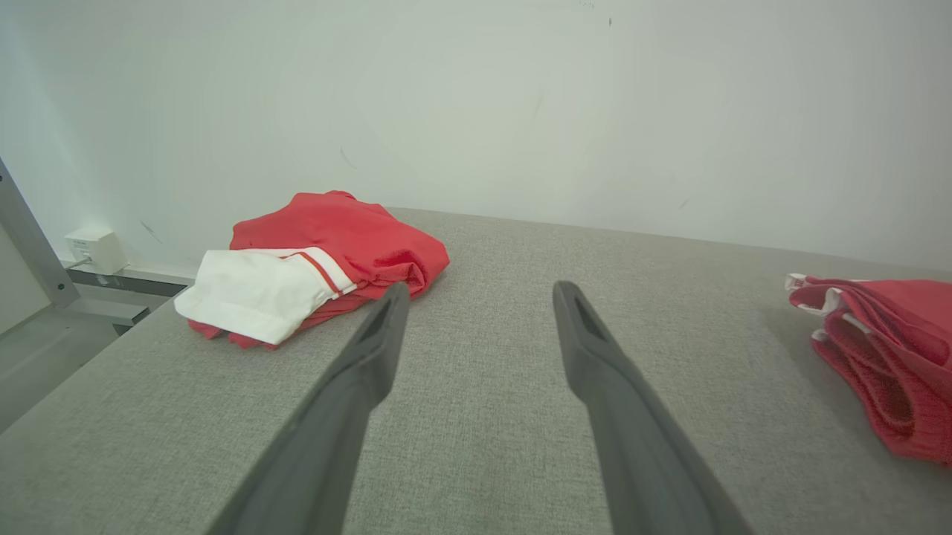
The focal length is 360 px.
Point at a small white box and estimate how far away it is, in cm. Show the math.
Position in the image: (93, 249)
Endpoints: (91, 225), (100, 275)
Size in pixels = sqrt((100 - 91)^2 + (275 - 225)^2) = 51 px
True size ≈ 11.0 cm
Distance = focal length * true size / size in pixels = 360 * 11.0 / 51 = 77.6 cm
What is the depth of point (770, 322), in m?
0.299
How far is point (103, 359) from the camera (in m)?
0.252
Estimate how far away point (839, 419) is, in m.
0.223
